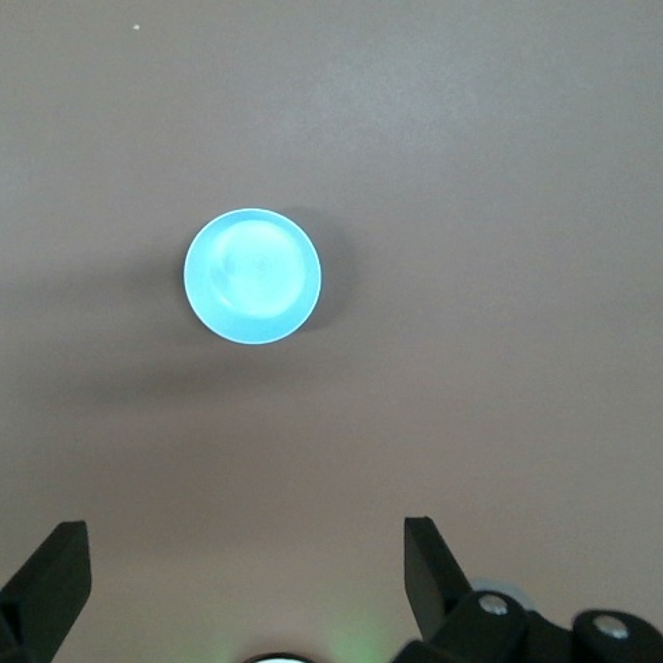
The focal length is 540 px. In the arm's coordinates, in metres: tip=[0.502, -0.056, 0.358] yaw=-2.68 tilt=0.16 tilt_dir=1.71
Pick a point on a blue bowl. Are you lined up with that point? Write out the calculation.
Blue bowl: at (253, 272)
Going straight down, the gripper lands at: (286, 293)
Gap right in the image ≈ -0.031 m
Gap up in the image ≈ 0.020 m
Image right, in the arm's axes = (cos(yaw), sin(yaw)) = (cos(-2.68), sin(-2.68)) = (-0.895, -0.445)
Image up, in the arm's axes = (-sin(yaw), cos(yaw)) = (0.445, -0.895)
Move = gap right · image right + gap up · image up = -0.031 · (-0.895, -0.445) + 0.020 · (0.445, -0.895) = (0.037, -0.004) m
Target = tip + move = (0.502, -0.056) + (0.037, -0.004) = (0.539, -0.060) m
Distance to move = √(0.037² + (-0.004)²) = 0.037 m
Lined up (within 0.02 m)? 0.037 ≥ 0.02, so no
